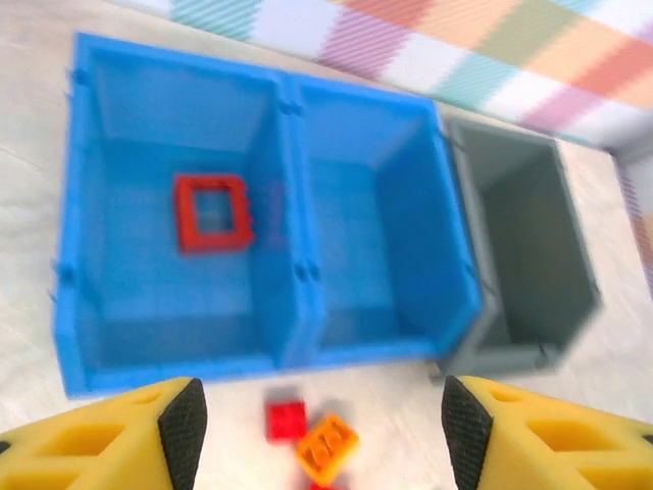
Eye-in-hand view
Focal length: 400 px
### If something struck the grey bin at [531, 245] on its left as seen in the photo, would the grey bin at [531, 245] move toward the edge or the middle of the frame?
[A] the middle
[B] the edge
B

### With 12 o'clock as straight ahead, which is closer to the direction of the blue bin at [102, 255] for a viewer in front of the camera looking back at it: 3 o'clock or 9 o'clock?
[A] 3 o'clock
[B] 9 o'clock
A

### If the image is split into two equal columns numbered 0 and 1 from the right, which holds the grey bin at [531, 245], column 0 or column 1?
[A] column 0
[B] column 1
A

